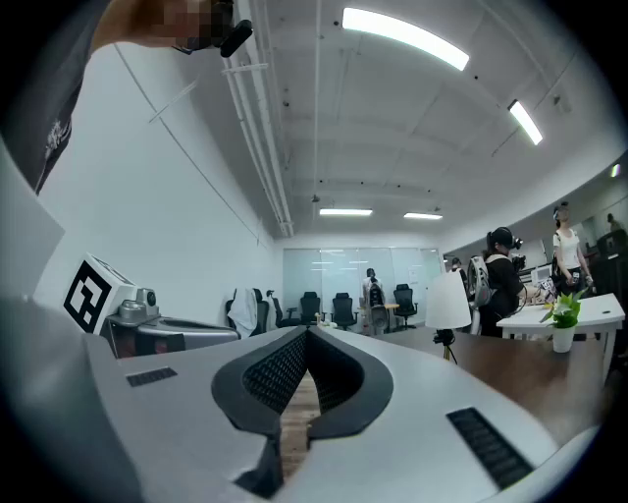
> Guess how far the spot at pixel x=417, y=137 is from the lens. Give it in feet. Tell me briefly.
Depth: 6.7 feet.
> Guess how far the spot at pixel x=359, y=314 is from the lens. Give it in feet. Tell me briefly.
That's 11.6 feet.
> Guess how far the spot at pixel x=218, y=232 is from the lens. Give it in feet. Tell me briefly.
About 4.8 feet.
